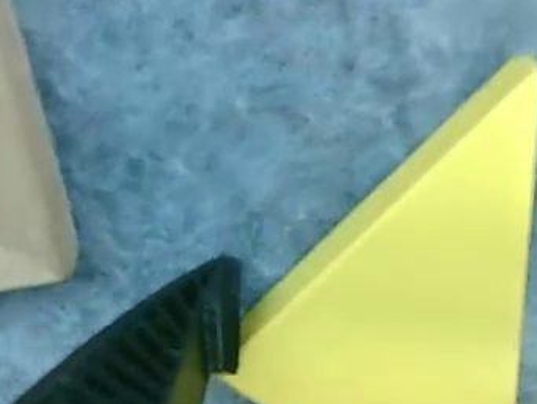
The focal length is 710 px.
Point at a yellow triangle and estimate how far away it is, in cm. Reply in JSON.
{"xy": [380, 349], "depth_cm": 10.9}
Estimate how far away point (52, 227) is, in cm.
10.0
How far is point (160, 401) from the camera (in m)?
0.090
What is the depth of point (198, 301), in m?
0.106
